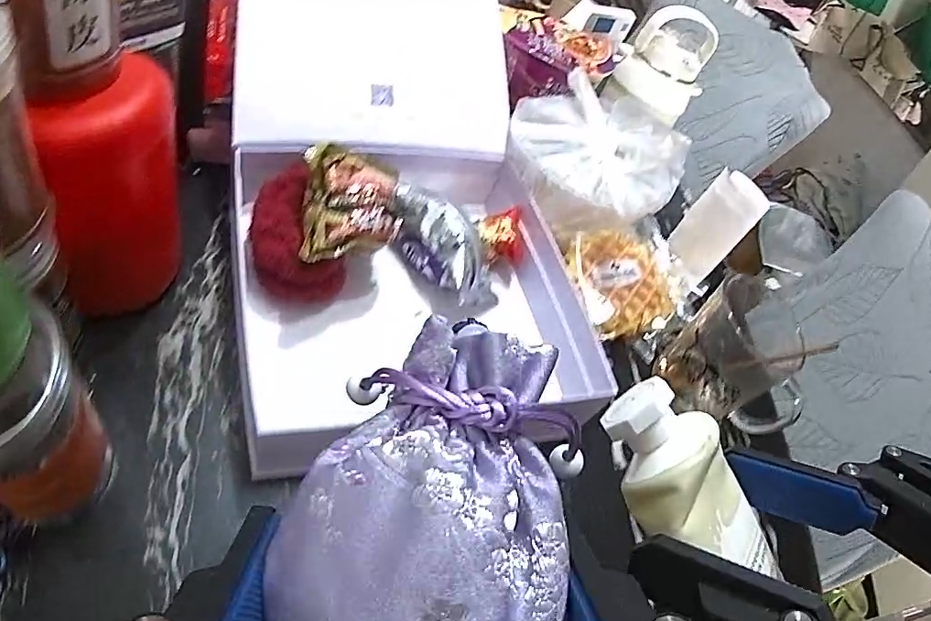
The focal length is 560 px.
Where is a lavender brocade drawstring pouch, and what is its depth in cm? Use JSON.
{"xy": [419, 549], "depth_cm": 8.8}
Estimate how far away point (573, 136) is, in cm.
40.9
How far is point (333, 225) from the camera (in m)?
0.337
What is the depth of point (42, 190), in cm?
21.6
